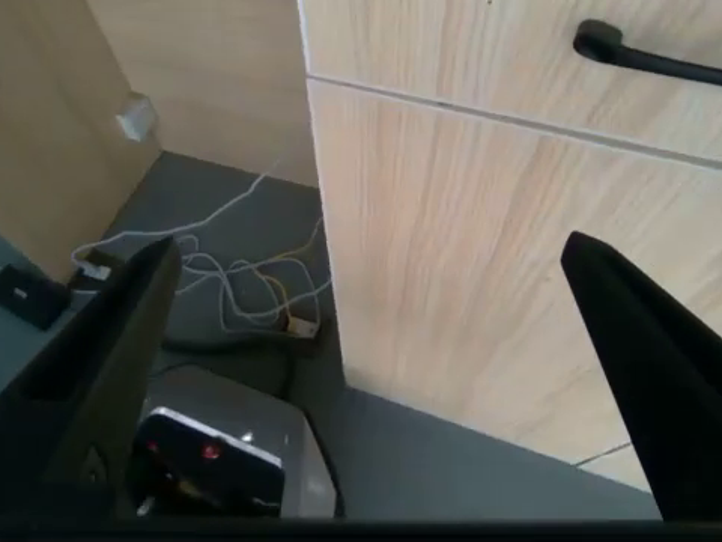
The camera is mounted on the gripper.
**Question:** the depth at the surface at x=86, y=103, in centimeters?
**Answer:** 112.4 cm from the camera.

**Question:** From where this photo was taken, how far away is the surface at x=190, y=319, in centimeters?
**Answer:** Around 115.0 cm.

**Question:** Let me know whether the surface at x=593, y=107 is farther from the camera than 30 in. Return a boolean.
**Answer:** false

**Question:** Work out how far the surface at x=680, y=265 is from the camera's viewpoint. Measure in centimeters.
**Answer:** Looks like 42.0 cm.

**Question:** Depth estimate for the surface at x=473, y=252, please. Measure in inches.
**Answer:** About 19.3 in from the camera.

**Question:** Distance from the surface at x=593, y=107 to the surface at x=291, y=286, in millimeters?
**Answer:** About 925 mm apart.

